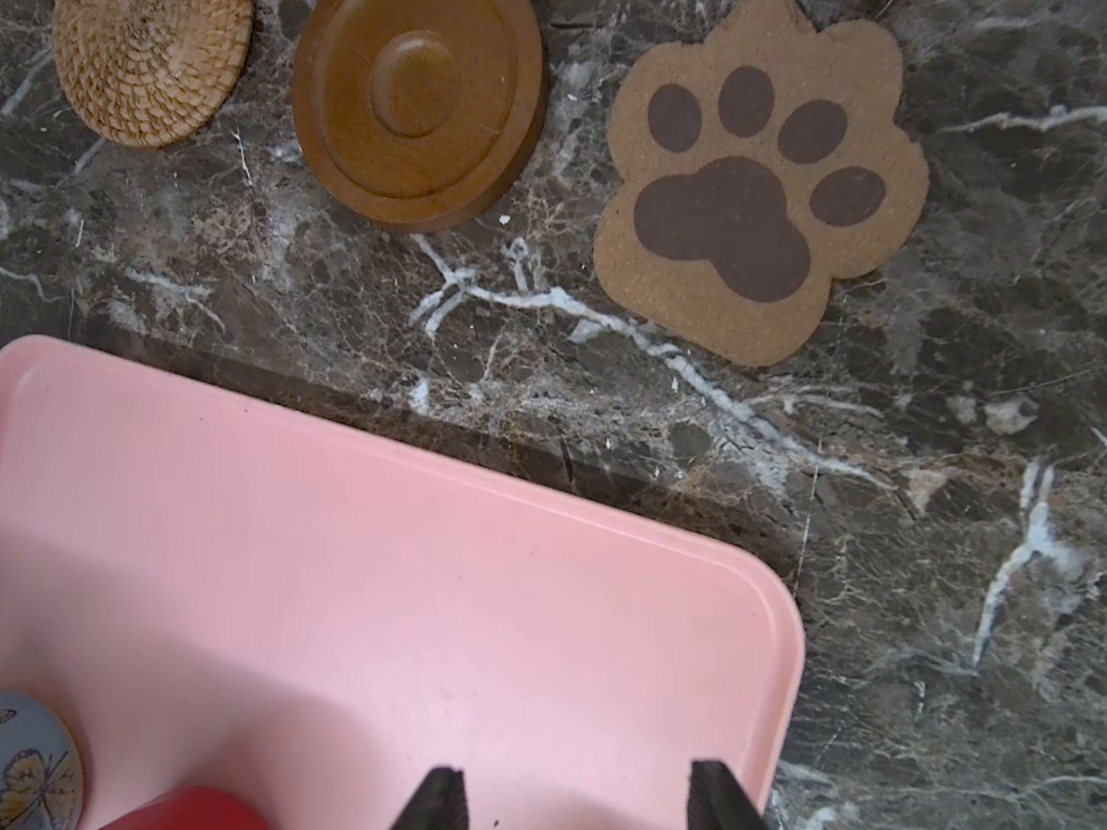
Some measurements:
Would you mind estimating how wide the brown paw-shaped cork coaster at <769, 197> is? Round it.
I'd estimate 12 cm.
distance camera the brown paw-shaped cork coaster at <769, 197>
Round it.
The brown paw-shaped cork coaster at <769, 197> sits about 21 cm away.
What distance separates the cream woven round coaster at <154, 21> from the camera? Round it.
Roughly 26 cm from the viewpoint.
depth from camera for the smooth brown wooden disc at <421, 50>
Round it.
Approximately 24 cm.
